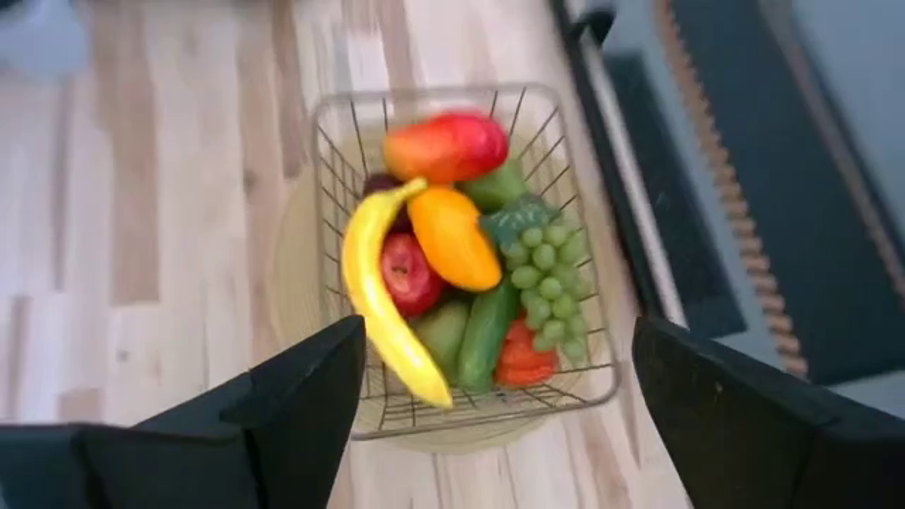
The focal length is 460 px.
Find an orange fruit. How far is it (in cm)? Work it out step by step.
Location: (453, 239)
Endpoints: (429, 188), (480, 291)
Size in the image = sqrt((480 - 429)^2 + (291 - 188)^2) = 115 px
Actual size ≈ 9.9 cm
Depth = focal length * actual size / size in the image = 460 * 9.9 / 115 = 39.6 cm
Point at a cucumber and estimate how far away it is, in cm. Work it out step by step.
Location: (488, 332)
Endpoints: (466, 389), (507, 273)
Size in the image = sqrt((507 - 466)^2 + (389 - 273)^2) = 123 px
Actual size ≈ 9.7 cm
Depth = focal length * actual size / size in the image = 460 * 9.7 / 123 = 36.3 cm
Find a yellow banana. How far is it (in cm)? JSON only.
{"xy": [371, 299], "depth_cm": 35.9}
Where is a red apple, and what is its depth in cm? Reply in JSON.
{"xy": [412, 273], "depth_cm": 39.2}
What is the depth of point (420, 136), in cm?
39.7
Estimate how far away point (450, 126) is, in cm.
39.8
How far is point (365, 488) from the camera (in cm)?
41.5
